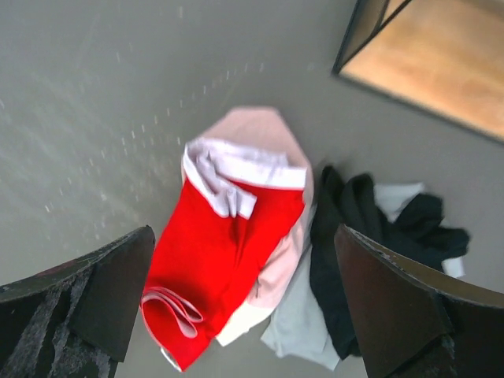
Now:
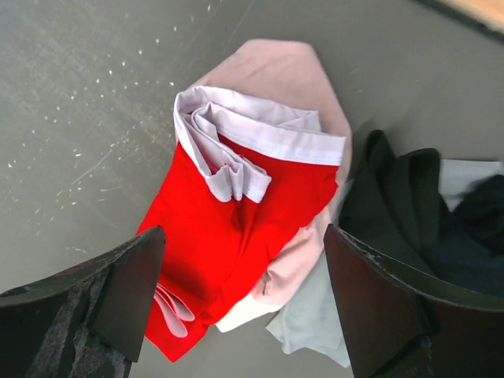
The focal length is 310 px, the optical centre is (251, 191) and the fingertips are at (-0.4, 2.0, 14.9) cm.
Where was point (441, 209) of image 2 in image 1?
[381, 218]
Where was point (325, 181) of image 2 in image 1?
[295, 200]
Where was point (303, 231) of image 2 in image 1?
[283, 242]
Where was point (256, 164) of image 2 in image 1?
[245, 190]
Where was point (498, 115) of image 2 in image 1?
[411, 151]
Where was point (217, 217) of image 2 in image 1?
[218, 232]
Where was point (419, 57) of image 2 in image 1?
[350, 115]
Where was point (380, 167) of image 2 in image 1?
[334, 192]
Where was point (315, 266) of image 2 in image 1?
[296, 272]
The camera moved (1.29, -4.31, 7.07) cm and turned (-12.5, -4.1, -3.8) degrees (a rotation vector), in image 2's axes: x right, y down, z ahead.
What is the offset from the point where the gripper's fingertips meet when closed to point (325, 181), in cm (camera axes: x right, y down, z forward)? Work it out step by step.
Match in image 1: (295, 200)
Lens distortion: small
Corrected for the turn = (295, 200) rotated by (12.5, 4.1, 3.8) degrees = (320, 135)
Shift in y = 135 - 181 = -46 px
Pixels from centre = 135 - 191 = -56 px
Depth = (focal length × move down - pixels from centre × move ahead) / shift = (310 × (-4.31) - (-56) × 7.07) / (-46) = (-1336.1 - (-395.92)) / (-46) = -940.18 / (-46) = 20.4 cm
Right of the camera = (x - centre x) × depth / focal length = (325 - 251) × 20.4 / 310 = 4.9 cm
Down from the camera = (y - centre y) × depth / focal length = (181 - 191) × 20.4 / 310 = -0.7 cm
Offset = (right, down, depth) - fingertips = (4.9, -0.7, 20.4) - (-0.4, 2.0, 14.9) = (5.3, -2.7, 5.5) cm
Would the fingertips close on that exact spot? no
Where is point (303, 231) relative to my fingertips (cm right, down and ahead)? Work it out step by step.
Match in image 1: (283, 242)
Lens distortion: small
Corrected for the turn = (283, 242) rotated by (12.5, 4.1, 3.8) degrees = (304, 177)
Shift in y = 177 - 231 = -54 px
Pixels from centre = 177 - 191 = -14 px
Depth = (focal length × move down - pixels from centre × move ahead) / shift = (310 × (-4.31) - (-14) × 7.07) / (-54) = (-1336.1 - (-98.98)) / (-54) = -1237.12 / (-54) = 22.9 cm
Right of the camera = (x - centre x) × depth / focal length = (303 - 251) × 22.9 / 310 = 3.8 cm
Down from the camera = (y - centre y) × depth / focal length = (231 - 191) × 22.9 / 310 = 3.0 cm
Offset = (right, down, depth) - fingertips = (3.8, 3.0, 22.9) - (-0.4, 2.0, 14.9) = (4.2, 1.0, 8.0) cm
Would the fingertips close on that exact spot? no
